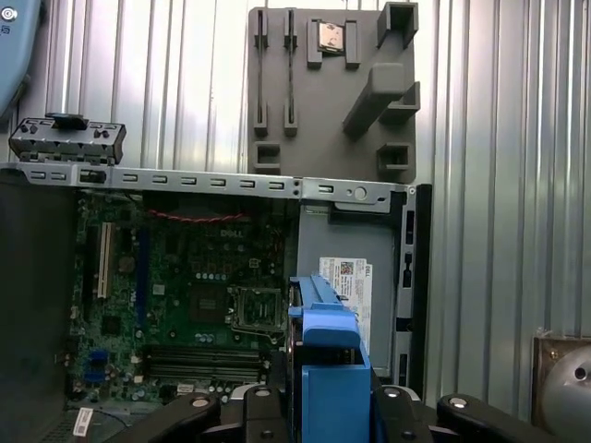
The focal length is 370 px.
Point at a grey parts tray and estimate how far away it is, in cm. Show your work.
Location: (333, 88)
Edge pixels: (248, 93), (418, 93)
Span in the image = 418 − 248 = 170 px
Actual span ≈ 19.9 cm
Depth = focal length × actual span / span in the image = 370 × 19.9 / 170 = 43.3 cm
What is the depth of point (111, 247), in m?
0.411
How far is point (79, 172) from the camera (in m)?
0.271
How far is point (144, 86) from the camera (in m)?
0.444
